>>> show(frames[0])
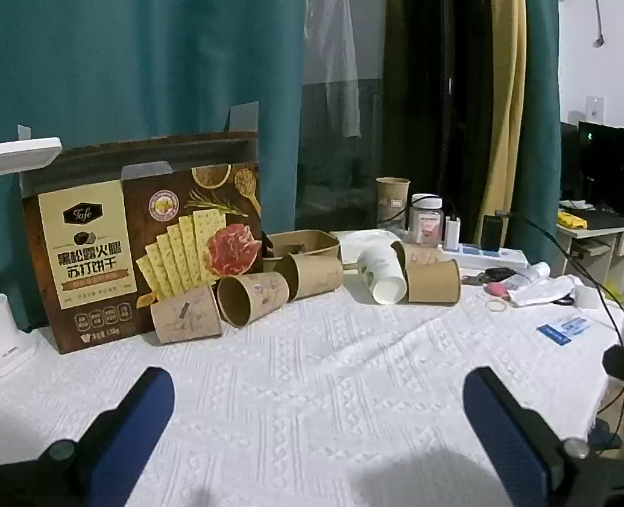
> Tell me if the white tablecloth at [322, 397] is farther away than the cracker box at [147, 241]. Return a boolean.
false
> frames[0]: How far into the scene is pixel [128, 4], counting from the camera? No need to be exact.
42 cm
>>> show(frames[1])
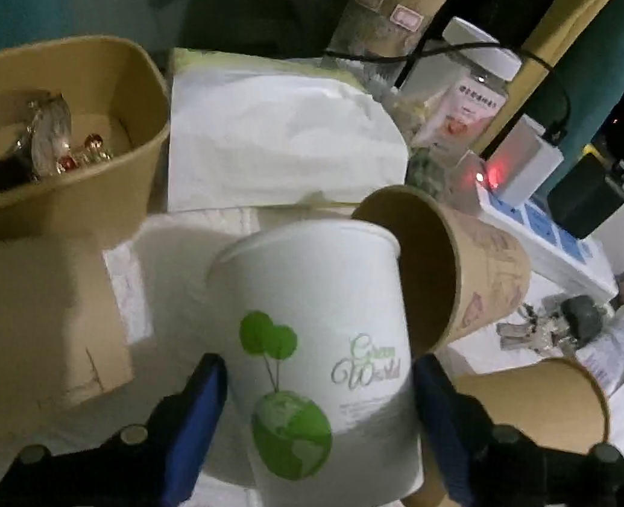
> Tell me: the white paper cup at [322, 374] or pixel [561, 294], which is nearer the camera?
the white paper cup at [322, 374]
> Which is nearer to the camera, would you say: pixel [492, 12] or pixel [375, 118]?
pixel [375, 118]
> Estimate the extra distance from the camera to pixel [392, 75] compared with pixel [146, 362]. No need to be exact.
15 cm
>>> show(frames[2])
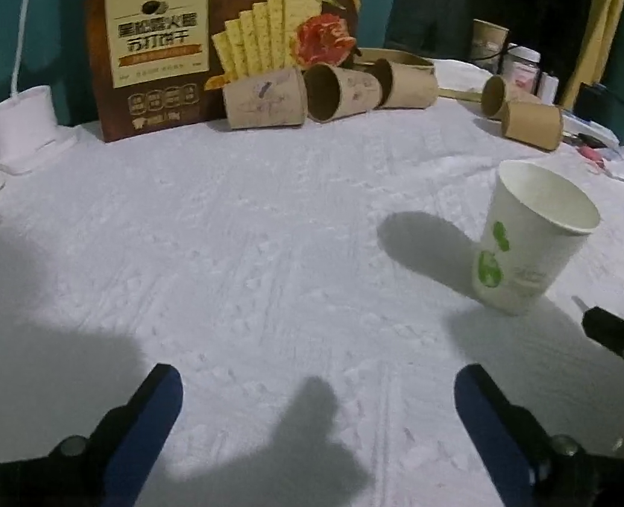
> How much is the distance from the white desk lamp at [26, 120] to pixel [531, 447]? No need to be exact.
51 cm
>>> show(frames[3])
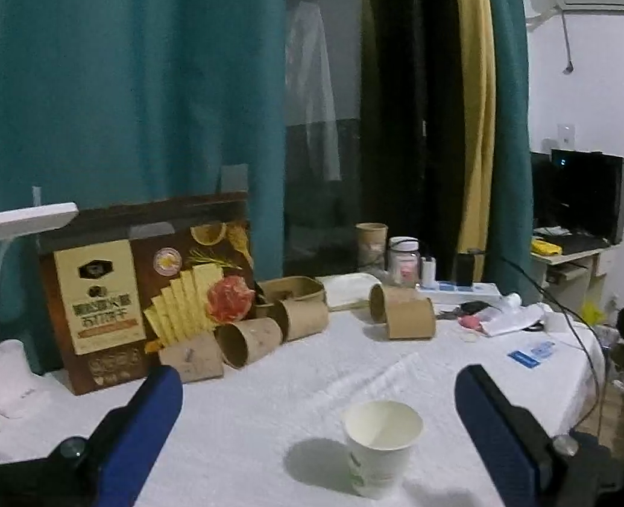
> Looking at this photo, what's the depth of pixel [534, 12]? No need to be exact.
168 cm
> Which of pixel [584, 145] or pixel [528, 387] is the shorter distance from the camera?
pixel [528, 387]
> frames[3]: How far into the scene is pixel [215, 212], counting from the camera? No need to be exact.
56 cm
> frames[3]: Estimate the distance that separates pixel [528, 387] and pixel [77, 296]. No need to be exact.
66 cm
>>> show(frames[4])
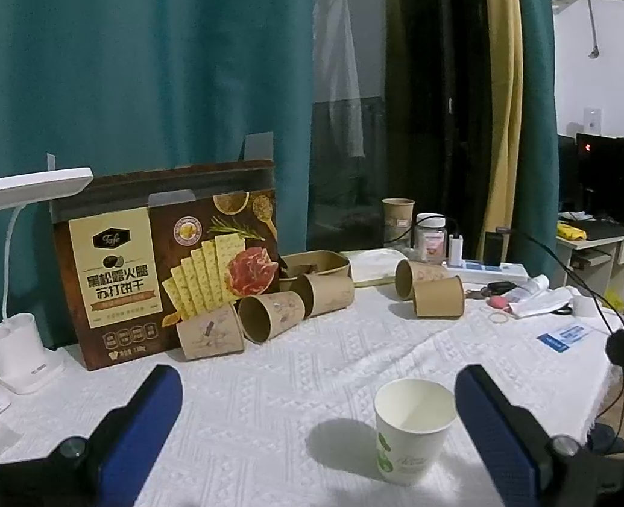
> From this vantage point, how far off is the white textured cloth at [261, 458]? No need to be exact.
33 cm
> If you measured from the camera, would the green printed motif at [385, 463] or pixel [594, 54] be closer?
the green printed motif at [385, 463]
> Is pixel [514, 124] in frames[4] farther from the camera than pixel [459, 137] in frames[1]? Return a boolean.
true
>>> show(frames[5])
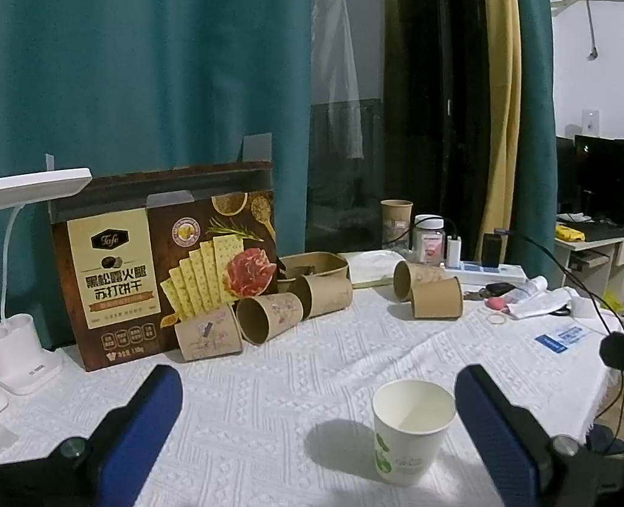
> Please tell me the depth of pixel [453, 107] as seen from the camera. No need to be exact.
121 cm
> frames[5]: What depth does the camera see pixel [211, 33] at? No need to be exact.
55 cm
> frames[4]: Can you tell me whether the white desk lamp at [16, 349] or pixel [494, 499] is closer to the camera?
pixel [494, 499]
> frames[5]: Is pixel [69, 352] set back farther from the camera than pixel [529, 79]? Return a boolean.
false
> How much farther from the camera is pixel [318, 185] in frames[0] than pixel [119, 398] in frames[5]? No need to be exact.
120 cm
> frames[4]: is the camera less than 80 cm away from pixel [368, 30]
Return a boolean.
false
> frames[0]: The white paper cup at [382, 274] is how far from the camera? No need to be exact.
56 cm
